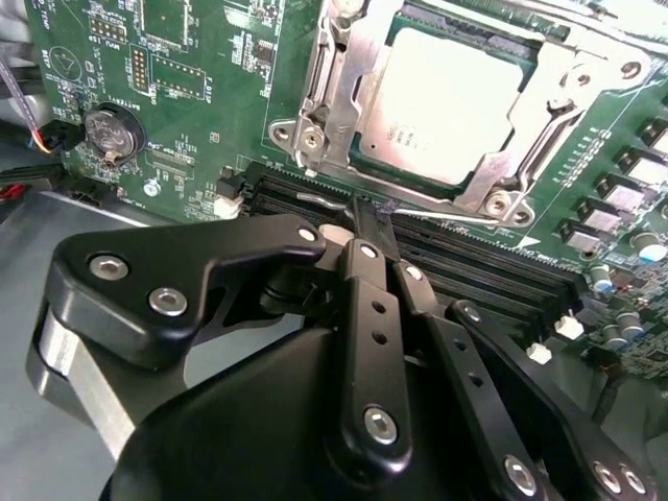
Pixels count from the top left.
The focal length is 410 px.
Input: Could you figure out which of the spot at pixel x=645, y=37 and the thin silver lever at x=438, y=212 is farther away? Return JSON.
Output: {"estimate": "thin silver lever at x=438, y=212"}
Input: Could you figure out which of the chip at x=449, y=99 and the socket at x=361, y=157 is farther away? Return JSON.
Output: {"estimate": "socket"}
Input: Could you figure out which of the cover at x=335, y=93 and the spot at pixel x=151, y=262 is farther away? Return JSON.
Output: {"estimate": "cover at x=335, y=93"}
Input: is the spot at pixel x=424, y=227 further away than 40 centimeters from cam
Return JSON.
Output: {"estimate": false}
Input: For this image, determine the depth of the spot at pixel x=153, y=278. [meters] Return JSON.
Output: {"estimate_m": 0.07}
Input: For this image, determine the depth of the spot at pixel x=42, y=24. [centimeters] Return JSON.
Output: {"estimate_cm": 14}
